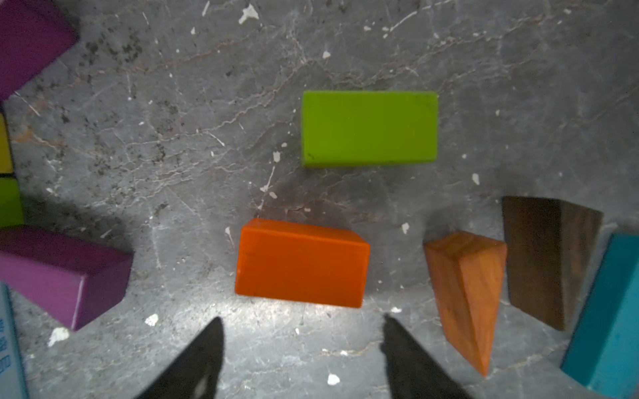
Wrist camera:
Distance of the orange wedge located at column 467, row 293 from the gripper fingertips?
7.8 cm.

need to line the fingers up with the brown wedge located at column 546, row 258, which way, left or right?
Right.

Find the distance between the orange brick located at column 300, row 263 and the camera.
10.1 cm.

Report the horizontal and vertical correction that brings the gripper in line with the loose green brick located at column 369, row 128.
Right by 2.6 cm, up by 7.0 cm.

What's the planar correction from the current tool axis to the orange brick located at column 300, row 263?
Left by 0.4 cm, up by 1.9 cm.

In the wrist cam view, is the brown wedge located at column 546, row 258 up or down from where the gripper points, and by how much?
Up by 1.0 cm.

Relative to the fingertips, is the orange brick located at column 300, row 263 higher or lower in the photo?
Higher.

